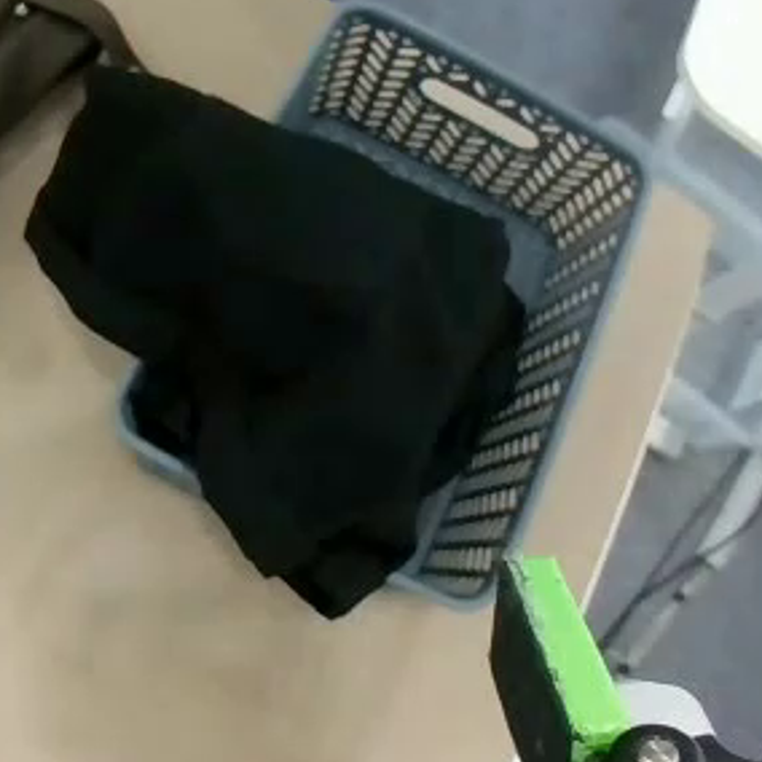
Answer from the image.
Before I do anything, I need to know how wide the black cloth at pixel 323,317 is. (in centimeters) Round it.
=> 17
